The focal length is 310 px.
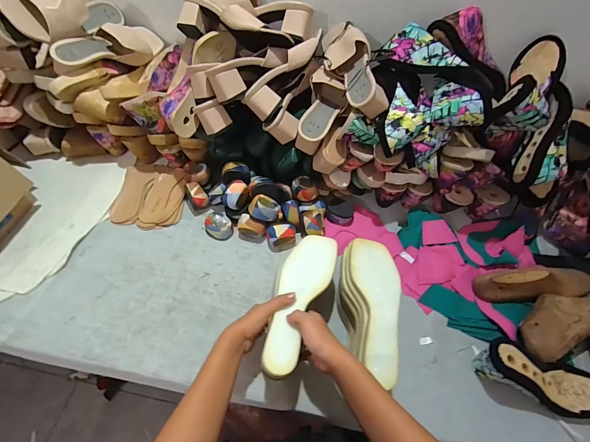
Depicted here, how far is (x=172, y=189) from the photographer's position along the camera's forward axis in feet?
2.39

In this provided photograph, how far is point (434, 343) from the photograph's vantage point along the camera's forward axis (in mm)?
575

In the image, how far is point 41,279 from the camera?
592mm

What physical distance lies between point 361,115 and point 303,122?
0.11 metres

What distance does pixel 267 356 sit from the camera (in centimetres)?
43.2

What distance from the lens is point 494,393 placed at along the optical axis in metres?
0.53

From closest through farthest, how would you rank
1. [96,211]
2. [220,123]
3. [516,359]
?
1. [516,359]
2. [220,123]
3. [96,211]

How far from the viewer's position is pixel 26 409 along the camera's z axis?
106.6 cm

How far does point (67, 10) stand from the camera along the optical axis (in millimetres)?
571

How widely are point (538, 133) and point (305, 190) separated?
1.542ft

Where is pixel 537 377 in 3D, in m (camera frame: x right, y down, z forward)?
(0.396, 0.256, 0.498)

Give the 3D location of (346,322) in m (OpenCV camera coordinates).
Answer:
(0.097, 0.194, 0.580)

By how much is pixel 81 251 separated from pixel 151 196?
7.14 inches

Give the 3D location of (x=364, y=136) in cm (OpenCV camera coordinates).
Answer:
(13.4, -16.1, 58.5)

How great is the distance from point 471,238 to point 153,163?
787 millimetres

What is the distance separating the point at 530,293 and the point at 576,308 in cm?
6.9

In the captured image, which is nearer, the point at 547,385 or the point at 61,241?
the point at 547,385

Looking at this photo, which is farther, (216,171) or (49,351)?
(216,171)

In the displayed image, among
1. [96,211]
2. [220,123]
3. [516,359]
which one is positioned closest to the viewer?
[516,359]

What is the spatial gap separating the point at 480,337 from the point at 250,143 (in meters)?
0.60

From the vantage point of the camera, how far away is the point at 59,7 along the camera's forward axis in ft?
1.83

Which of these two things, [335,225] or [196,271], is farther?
[335,225]

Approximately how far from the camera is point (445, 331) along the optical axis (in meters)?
0.59
